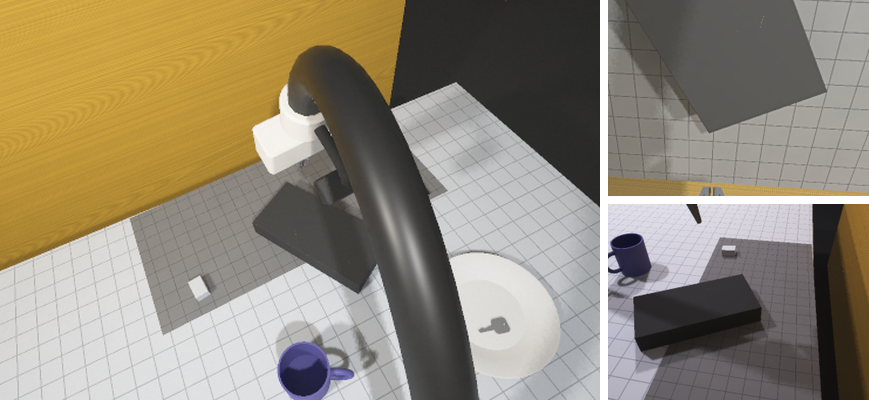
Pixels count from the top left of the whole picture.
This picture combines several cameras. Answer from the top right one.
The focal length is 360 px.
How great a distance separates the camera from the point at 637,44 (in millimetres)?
338

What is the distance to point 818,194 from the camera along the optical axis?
0.80 metres

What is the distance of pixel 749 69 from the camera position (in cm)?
31.0

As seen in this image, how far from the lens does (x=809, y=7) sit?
0.32 meters
